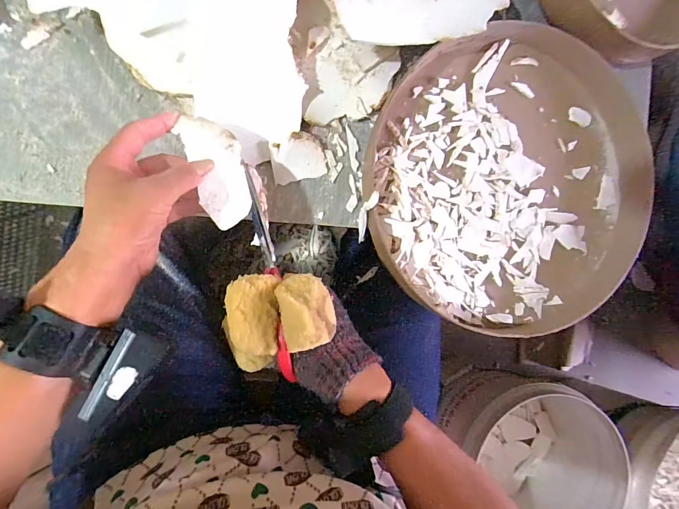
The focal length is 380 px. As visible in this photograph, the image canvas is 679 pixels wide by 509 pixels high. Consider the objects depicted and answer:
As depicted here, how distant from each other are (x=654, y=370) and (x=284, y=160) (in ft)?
3.45

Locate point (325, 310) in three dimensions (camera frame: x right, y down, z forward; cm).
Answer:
(-1.0, 4.2, 28.1)

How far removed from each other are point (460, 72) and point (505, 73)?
0.171 ft

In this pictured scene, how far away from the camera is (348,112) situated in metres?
0.38

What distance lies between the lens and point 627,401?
705mm

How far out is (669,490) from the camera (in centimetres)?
63.1

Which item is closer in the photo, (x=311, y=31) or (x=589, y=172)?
(x=311, y=31)

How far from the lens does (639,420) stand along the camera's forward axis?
671mm

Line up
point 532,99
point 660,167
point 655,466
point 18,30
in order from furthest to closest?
point 660,167, point 655,466, point 532,99, point 18,30

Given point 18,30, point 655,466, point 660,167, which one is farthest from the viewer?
point 660,167

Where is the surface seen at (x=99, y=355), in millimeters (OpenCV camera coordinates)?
(-160, 68, 252)

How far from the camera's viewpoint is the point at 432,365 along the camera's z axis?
43.2 centimetres

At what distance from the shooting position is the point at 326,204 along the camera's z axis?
0.38m

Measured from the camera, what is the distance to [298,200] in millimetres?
374

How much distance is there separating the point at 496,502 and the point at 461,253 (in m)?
0.22

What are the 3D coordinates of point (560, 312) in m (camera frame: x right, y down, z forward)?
(0.241, 0.063, 0.408)

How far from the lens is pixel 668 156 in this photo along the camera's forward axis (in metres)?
0.73

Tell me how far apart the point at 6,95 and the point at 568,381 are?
3.448 ft

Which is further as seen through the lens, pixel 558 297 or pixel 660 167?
pixel 660 167

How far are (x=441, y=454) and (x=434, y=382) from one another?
15.6cm

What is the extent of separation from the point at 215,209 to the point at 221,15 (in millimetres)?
166

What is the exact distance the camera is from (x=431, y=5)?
35.0 centimetres

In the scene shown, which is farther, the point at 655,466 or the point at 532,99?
the point at 655,466
